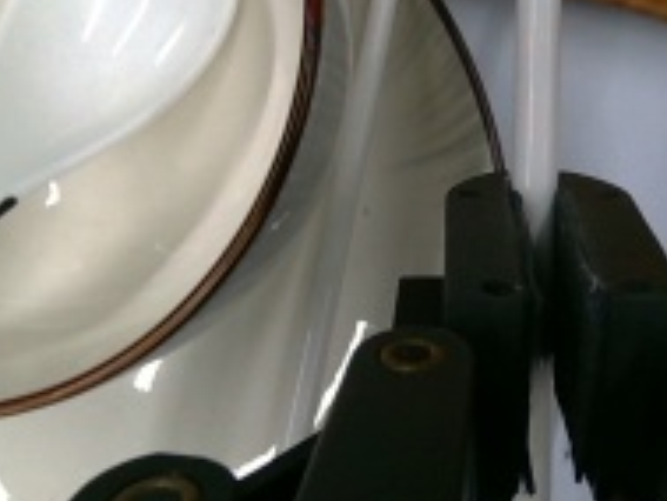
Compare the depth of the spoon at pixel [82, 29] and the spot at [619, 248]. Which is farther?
Probably the spoon at pixel [82, 29].
